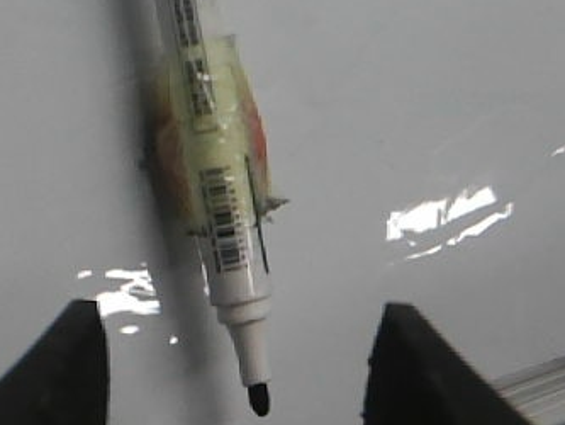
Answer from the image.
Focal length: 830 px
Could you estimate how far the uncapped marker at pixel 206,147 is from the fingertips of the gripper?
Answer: About 8.0 centimetres
